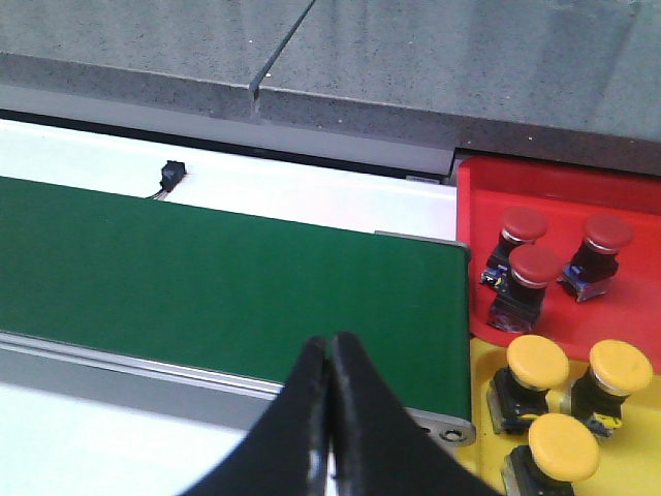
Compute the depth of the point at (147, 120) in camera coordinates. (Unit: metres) 0.615 metres.
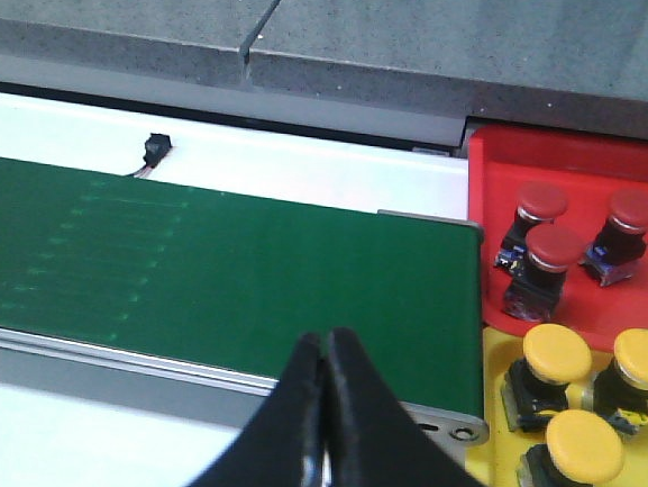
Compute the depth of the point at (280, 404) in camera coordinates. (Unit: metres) 0.084 metres.
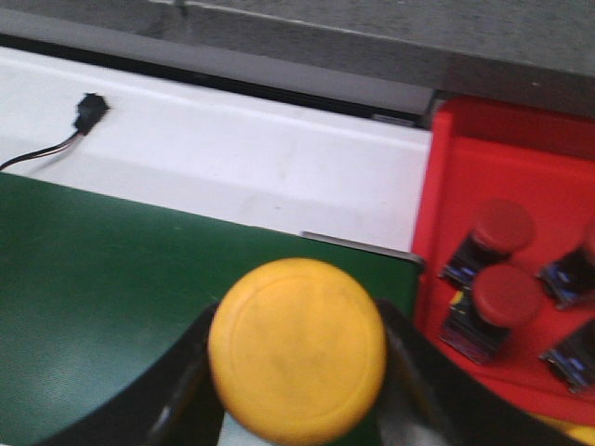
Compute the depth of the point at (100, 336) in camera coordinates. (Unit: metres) 0.255 metres.
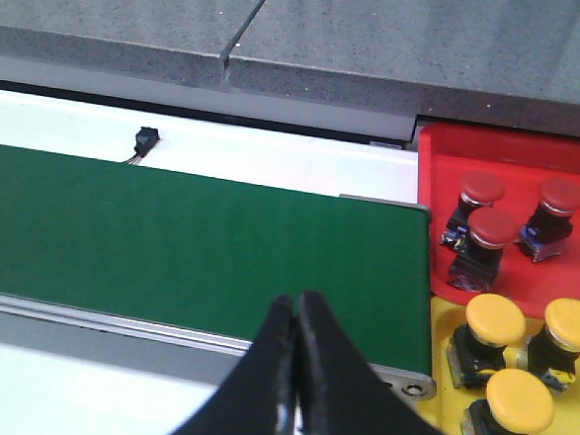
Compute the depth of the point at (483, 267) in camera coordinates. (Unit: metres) 0.404 metres.
